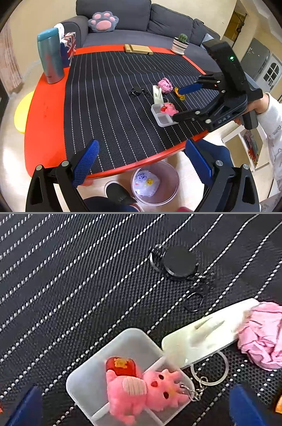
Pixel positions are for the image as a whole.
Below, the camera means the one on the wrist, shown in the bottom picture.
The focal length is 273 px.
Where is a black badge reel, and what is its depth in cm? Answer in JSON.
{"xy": [176, 261], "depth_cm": 18.3}
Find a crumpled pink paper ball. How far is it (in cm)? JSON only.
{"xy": [272, 341], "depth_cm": 13.5}
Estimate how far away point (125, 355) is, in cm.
15.7
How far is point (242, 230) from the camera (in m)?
0.199
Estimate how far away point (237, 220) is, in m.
0.204
